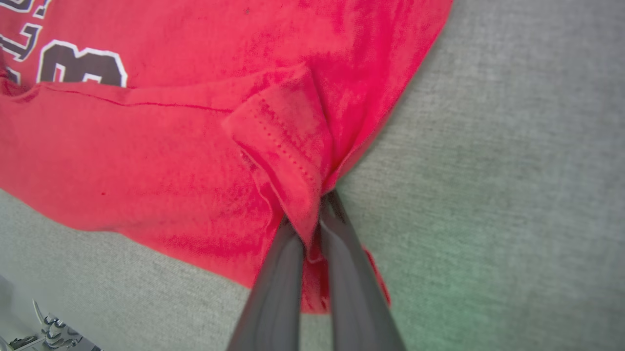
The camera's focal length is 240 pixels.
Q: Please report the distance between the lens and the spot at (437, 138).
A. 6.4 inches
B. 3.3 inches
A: B
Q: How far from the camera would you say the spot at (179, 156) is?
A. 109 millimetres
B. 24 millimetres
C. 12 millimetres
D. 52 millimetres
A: A
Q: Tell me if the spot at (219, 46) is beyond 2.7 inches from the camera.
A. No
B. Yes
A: B
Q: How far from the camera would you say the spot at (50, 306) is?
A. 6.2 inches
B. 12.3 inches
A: A
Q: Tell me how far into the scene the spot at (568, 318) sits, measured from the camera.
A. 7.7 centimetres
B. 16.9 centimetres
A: A
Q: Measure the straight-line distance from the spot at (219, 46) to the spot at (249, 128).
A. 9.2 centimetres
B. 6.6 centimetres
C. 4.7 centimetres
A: C
